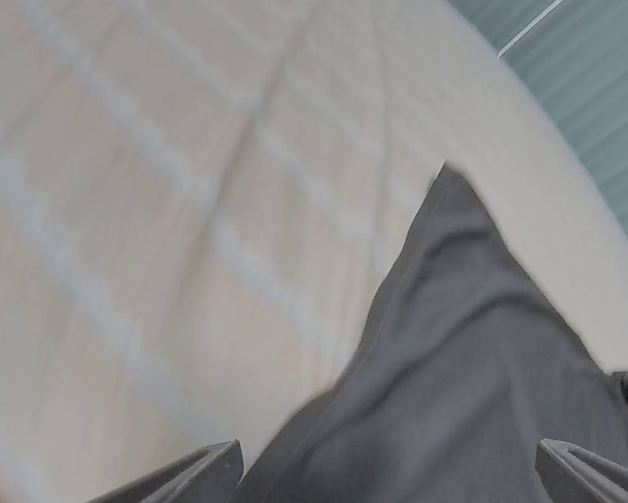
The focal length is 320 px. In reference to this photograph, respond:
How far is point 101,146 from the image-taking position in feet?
0.563

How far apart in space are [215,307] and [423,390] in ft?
0.443

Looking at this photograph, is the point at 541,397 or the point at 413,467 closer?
the point at 413,467

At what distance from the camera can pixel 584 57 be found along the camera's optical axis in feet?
3.165

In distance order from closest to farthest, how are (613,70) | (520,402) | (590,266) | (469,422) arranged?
1. (469,422)
2. (520,402)
3. (590,266)
4. (613,70)

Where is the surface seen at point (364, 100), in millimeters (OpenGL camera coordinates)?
(46, 153, -312)

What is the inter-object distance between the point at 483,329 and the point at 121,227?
257mm

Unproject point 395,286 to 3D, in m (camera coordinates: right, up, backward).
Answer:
(0.055, -0.024, -0.217)

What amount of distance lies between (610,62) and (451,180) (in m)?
1.427

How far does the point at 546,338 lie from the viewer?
0.275 meters

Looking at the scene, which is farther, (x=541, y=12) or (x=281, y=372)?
(x=541, y=12)

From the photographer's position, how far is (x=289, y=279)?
18.9 centimetres

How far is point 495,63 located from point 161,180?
3.389ft

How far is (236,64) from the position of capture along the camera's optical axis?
0.254 m

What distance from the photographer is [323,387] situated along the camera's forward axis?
0.166m

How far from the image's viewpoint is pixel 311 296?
191mm

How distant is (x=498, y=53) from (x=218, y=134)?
1.528 meters

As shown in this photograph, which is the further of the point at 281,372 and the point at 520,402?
the point at 520,402

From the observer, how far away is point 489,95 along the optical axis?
1.886 ft

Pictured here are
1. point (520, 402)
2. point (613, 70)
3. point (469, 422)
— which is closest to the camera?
point (469, 422)

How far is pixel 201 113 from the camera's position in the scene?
21.3 centimetres

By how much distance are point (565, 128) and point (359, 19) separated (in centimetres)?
131.8

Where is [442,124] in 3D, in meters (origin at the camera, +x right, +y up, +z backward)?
(0.159, 0.168, -0.384)
